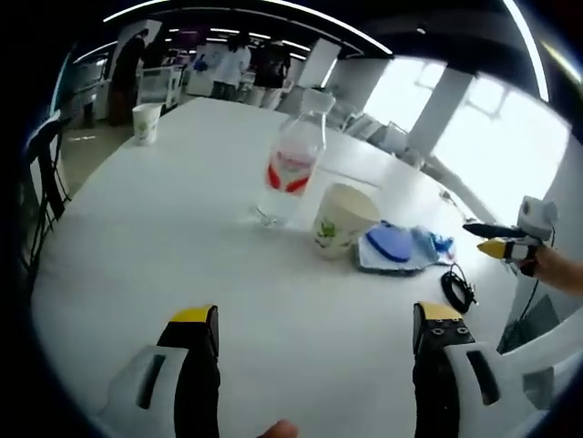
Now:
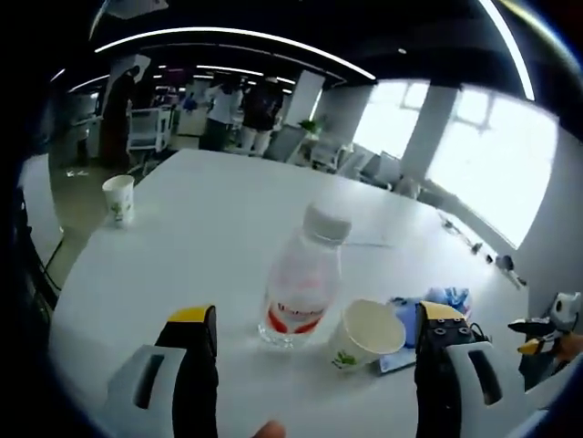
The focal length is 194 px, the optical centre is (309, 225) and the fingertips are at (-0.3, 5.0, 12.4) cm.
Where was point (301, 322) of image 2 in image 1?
[293, 175]
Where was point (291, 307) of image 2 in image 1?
[287, 154]
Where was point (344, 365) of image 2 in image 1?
[326, 241]
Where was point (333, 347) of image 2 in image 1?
[317, 221]
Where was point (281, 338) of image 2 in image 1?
[273, 212]
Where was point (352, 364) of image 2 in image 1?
[333, 236]
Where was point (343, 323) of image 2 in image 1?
[326, 197]
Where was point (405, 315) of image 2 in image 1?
[389, 232]
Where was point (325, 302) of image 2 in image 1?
[313, 157]
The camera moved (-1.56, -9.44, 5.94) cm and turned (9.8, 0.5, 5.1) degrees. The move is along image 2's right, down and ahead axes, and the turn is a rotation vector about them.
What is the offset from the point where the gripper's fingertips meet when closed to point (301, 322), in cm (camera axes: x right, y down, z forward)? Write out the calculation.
Match in image 1: (293, 175)
Lens distortion: too large to triangulate
Depth by eye: about 14.4 cm
Right of the camera: about -0.6 cm
Down from the camera: about 7.9 cm
Offset = (right, down, depth) - fingertips = (-0.6, 7.9, 14.4) - (-0.3, 5.0, 12.4) = (-0.3, 2.9, 2.0) cm
Between the fingers? no
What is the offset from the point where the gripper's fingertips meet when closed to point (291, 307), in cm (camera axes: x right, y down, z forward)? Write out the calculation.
Match in image 1: (287, 154)
Lens distortion: too large to triangulate
Depth by eye: about 13.3 cm
Right of the camera: about -1.3 cm
Down from the camera: about 6.0 cm
Offset = (right, down, depth) - fingertips = (-1.3, 6.0, 13.3) - (-0.3, 5.0, 12.4) = (-1.0, 1.0, 0.9) cm
Between the fingers? maybe
